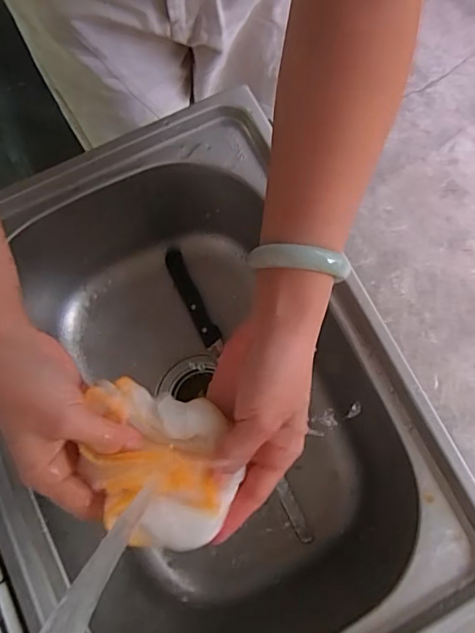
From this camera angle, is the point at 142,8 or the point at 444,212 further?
the point at 444,212

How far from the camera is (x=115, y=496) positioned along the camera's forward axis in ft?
1.014

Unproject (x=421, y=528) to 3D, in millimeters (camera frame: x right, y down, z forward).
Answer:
(143, 163, 402)

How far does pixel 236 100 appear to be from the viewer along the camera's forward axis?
1.512 ft

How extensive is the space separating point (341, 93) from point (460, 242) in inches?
41.18

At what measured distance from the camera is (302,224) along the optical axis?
310 mm

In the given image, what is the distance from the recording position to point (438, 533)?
1.308ft

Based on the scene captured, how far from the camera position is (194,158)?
0.467 metres

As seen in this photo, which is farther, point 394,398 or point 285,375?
point 394,398

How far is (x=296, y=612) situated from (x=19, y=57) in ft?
3.189

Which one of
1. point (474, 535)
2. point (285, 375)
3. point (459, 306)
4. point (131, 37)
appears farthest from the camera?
point (459, 306)

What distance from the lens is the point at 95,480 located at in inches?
12.43

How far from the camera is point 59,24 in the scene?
485 mm

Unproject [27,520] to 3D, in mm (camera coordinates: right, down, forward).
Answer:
(-163, 158, 410)

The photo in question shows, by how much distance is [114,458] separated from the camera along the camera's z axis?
0.316 meters

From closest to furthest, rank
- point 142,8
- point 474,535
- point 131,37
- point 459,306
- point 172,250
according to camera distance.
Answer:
point 474,535 → point 142,8 → point 131,37 → point 172,250 → point 459,306

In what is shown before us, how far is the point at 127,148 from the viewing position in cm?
45.8

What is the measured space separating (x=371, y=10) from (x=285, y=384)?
21.9 centimetres

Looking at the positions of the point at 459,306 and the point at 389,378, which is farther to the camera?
the point at 459,306

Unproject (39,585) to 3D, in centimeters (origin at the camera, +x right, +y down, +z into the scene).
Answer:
(-14.7, 20.0, 39.5)

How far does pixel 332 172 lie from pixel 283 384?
0.131 m

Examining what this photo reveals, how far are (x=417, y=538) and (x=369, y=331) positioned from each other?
16.4cm

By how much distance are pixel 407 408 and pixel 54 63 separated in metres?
0.519
